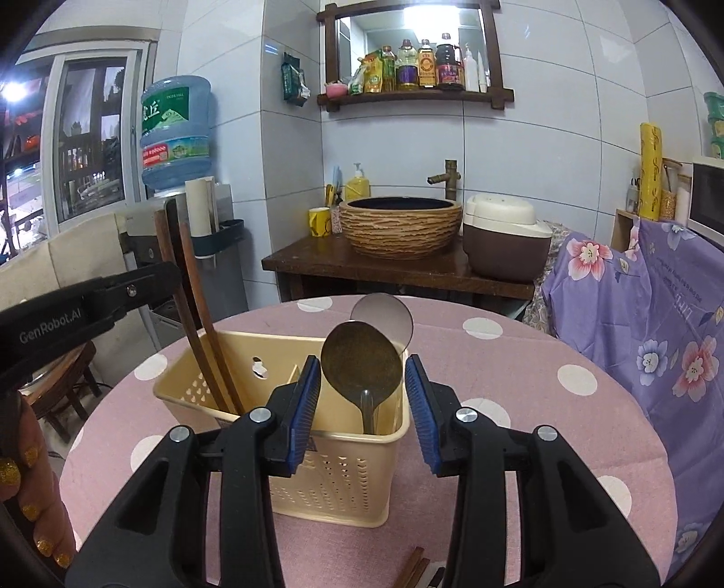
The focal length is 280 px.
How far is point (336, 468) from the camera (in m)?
0.121
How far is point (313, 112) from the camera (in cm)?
95.3
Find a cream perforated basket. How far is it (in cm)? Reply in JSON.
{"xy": [343, 478], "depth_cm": 12.7}
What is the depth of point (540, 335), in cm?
40.2
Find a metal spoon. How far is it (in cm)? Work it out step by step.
Location: (360, 362)
Endpoints: (335, 327), (386, 399)
Apparent size = √((386 − 335)² + (399 − 327)²) = 88 px
Actual size ≈ 3.9 cm
Distance from the camera = focal length × actual size ÷ apparent size = 280 × 3.9 ÷ 88 = 12.4 cm
